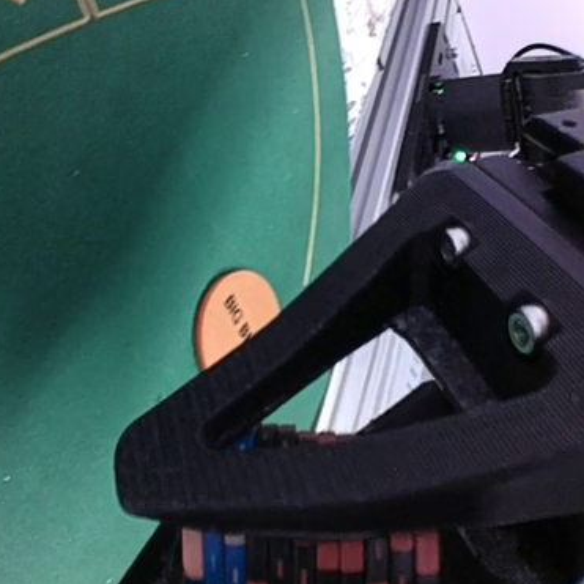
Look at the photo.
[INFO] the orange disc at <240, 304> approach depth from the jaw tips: 0.114 meters
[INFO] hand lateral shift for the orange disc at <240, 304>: Left: 0.025 meters
